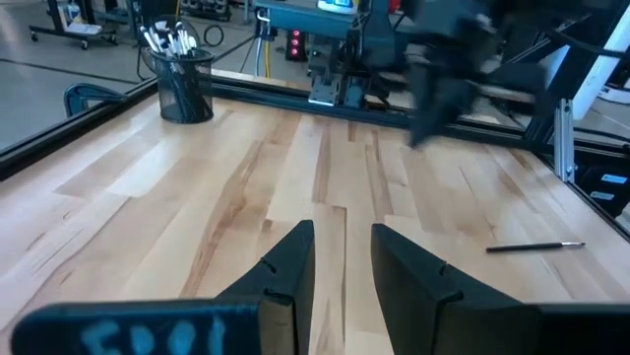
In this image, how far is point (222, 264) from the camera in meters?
0.275

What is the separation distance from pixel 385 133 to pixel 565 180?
30.0 centimetres

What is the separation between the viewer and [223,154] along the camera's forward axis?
431 millimetres

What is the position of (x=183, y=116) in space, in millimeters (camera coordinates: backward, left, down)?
(-488, 206, -97)

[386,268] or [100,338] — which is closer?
[100,338]

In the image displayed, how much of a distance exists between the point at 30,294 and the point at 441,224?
380 mm

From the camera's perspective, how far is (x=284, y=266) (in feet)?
0.237

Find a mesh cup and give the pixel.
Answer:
(185,83)

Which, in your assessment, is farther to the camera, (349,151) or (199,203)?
(349,151)

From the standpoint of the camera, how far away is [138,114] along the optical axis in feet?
1.615

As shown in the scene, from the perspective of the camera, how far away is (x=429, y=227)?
1.184 ft

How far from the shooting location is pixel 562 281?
31.8 cm

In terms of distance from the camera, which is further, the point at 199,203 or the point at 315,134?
the point at 315,134

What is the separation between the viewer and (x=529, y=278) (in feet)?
1.032

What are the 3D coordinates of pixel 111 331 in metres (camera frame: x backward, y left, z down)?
(-0.036, 0.024, 0.017)

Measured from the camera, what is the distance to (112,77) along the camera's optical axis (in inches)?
107.30

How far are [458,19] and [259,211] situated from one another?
26.6cm

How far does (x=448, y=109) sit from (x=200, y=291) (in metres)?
0.290
